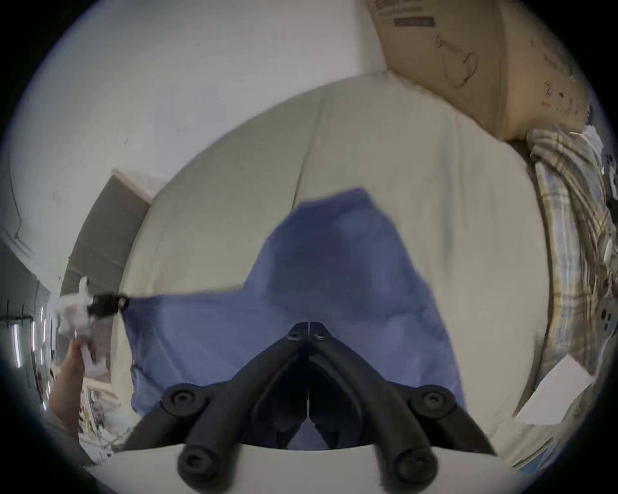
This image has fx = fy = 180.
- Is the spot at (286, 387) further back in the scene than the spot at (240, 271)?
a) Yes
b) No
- b
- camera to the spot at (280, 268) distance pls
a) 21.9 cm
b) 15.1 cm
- a
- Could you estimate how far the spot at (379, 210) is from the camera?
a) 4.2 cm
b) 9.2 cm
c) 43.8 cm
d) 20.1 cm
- d
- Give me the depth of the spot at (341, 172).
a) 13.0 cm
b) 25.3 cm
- b
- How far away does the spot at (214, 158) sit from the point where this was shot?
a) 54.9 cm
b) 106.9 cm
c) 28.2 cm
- a
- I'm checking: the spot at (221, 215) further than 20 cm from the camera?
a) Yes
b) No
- a
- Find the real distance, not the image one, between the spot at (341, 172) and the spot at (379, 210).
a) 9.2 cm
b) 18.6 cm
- a
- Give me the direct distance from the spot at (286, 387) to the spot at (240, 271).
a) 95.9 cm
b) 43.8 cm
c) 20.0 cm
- c
